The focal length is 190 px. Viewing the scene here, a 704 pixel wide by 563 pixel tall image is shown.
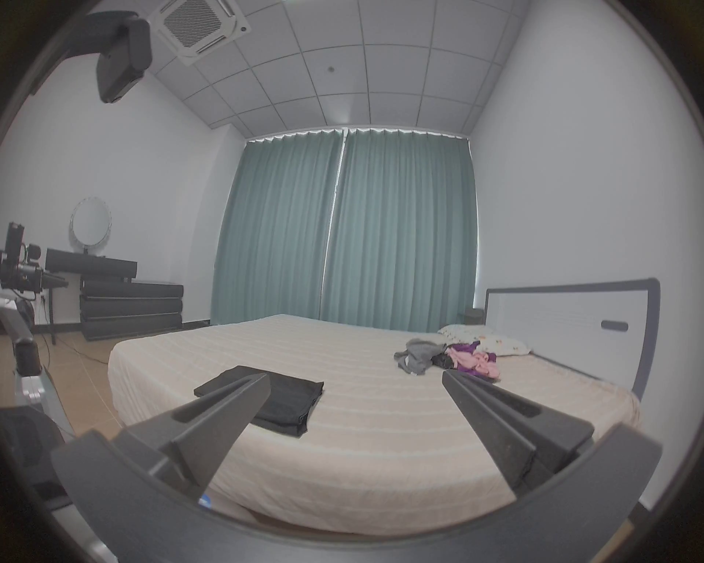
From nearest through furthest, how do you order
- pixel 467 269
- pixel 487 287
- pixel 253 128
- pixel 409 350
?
pixel 409 350 → pixel 487 287 → pixel 467 269 → pixel 253 128

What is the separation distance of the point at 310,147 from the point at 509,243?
2.555 metres

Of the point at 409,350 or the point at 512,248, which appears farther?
the point at 512,248

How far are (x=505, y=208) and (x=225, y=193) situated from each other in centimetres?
334.9

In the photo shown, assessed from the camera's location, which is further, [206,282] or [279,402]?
[206,282]

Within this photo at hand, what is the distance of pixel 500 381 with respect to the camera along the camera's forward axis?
0.601 meters

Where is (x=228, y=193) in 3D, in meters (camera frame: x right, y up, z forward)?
(-1.784, 1.290, 2.327)

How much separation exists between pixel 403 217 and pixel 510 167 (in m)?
1.173

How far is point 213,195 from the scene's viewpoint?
6.823 feet

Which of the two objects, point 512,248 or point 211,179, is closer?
point 512,248

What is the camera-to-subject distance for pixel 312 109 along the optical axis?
185.2 cm

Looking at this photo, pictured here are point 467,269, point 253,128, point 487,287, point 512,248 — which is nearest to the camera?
point 512,248

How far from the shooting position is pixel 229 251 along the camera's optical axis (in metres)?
2.312

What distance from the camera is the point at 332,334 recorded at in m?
1.265

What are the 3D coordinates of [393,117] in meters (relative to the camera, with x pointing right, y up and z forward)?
(0.523, 2.059, 1.888)

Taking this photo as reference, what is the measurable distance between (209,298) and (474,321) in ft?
10.599

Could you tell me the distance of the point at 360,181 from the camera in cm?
209.1

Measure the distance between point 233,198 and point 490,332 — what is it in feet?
11.061

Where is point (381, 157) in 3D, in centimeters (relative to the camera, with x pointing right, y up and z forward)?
(37.1, 153.2, 207.8)

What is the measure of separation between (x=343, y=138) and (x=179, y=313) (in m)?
3.043

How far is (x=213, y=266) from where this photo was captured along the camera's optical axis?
2290 mm

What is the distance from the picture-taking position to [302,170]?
2208 millimetres

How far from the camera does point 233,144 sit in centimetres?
214.0
